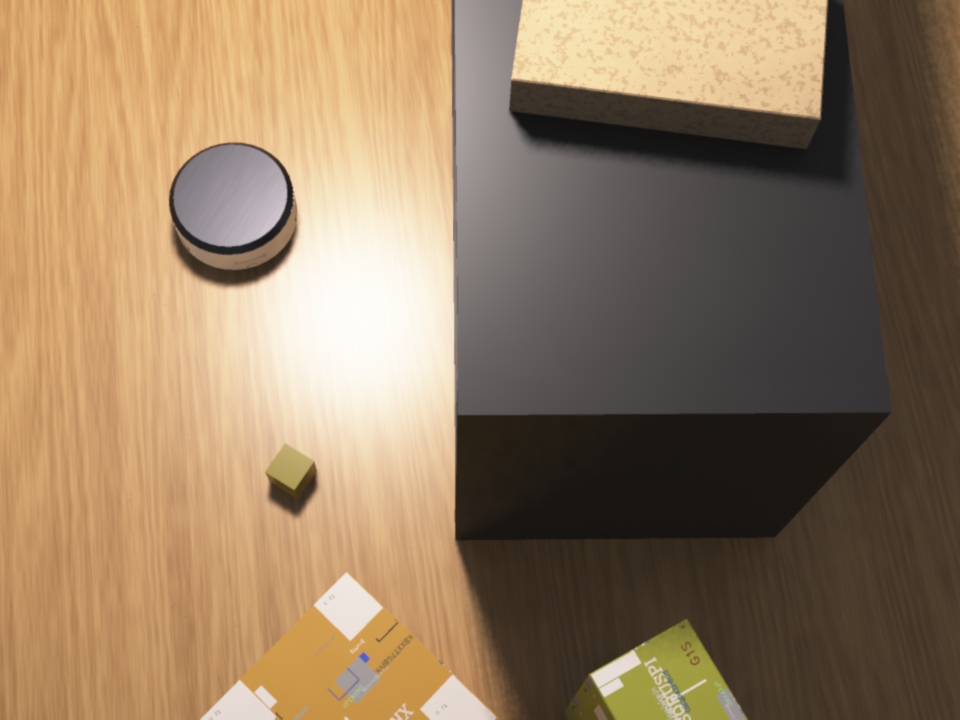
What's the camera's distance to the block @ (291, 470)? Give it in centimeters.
93.8 centimetres

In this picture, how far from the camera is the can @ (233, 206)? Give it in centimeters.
98.8 centimetres

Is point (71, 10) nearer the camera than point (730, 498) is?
No

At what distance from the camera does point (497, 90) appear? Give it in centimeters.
75.9 centimetres

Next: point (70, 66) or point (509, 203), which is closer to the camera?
Point (509, 203)

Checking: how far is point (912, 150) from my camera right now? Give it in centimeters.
105.3 centimetres

